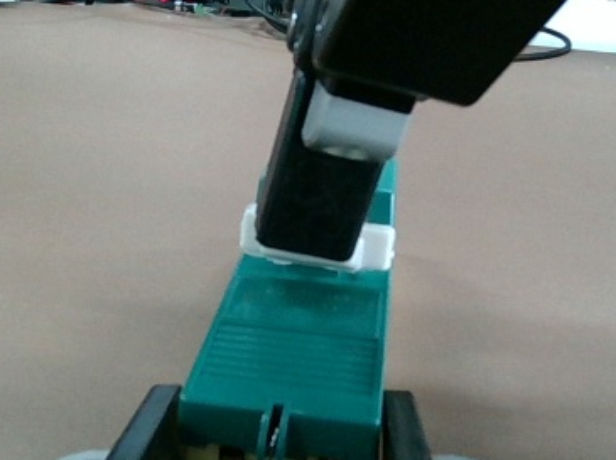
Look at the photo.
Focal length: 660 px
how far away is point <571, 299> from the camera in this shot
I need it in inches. 9.1 inches
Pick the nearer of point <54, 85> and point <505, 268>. Point <505, 268>
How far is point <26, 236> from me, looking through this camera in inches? 10.1 inches
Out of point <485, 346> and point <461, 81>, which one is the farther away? Point <485, 346>
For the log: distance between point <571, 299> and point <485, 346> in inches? 1.8 inches
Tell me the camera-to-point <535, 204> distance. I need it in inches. 11.7 inches
